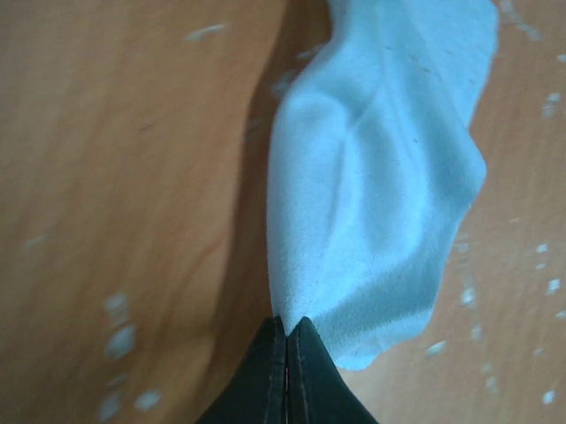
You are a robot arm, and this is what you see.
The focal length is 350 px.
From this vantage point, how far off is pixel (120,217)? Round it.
3 in
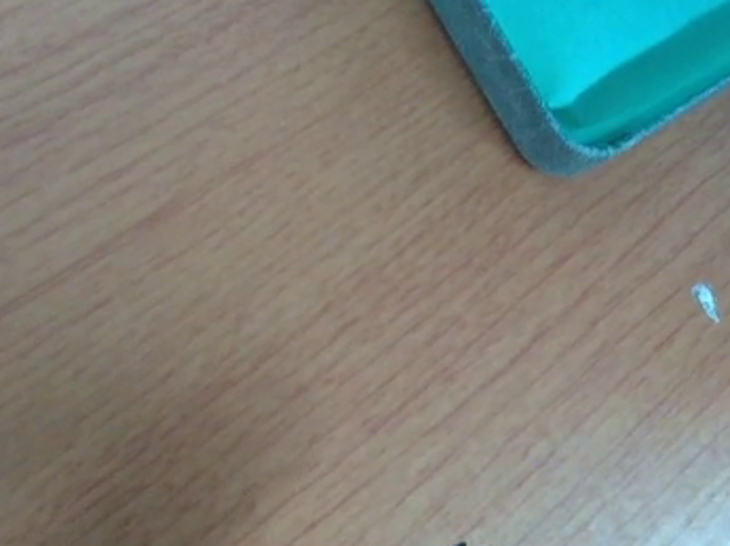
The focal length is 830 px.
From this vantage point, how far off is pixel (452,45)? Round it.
6 in
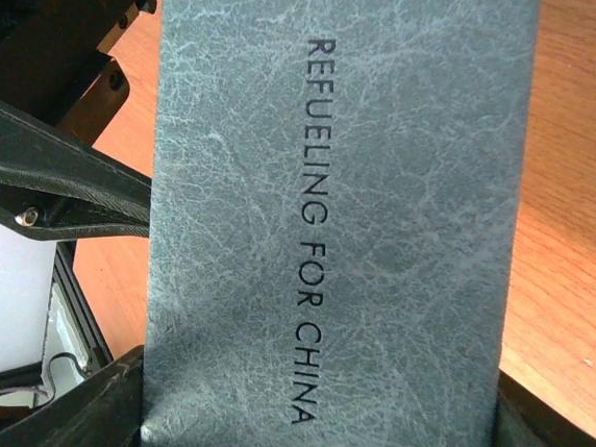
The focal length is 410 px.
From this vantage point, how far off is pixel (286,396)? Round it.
3 in
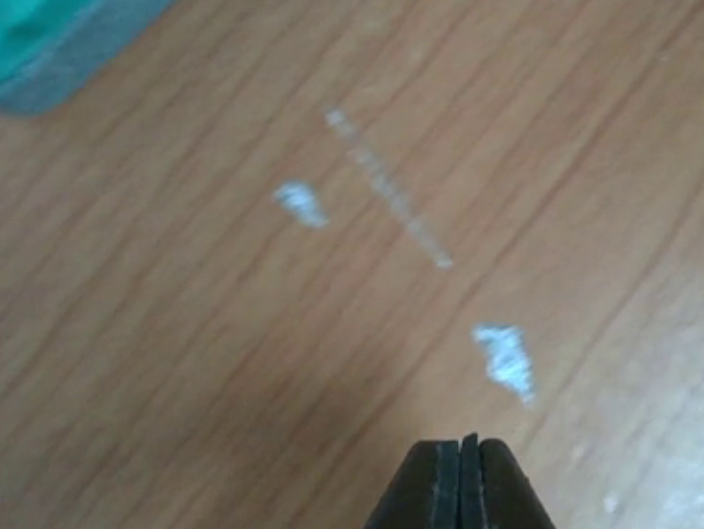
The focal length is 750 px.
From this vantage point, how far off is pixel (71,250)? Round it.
4 in
